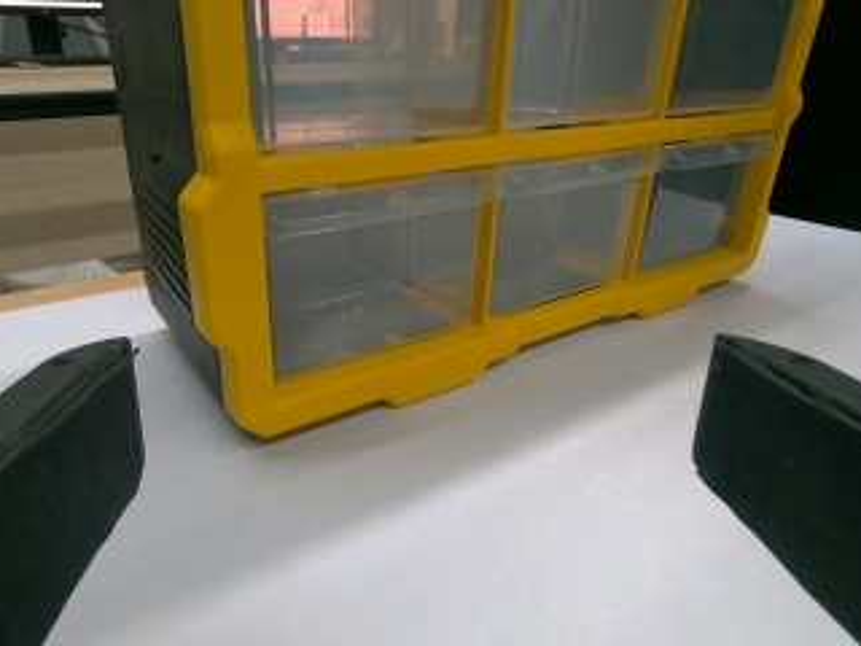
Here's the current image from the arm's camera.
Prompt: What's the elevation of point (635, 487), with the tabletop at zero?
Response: 0.0 centimeters

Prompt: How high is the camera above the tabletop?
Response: 15.4 centimeters

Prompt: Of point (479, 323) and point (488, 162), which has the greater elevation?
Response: point (488, 162)

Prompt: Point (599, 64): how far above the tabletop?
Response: 14.7 centimeters

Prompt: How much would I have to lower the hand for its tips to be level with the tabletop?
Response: 9.9 centimeters

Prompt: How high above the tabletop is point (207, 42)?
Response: 15.7 centimeters

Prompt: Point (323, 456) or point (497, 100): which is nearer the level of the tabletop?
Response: point (323, 456)

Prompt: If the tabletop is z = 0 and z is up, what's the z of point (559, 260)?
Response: 4.6 centimeters

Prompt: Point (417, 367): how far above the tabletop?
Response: 1.9 centimeters

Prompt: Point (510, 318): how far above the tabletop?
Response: 2.4 centimeters

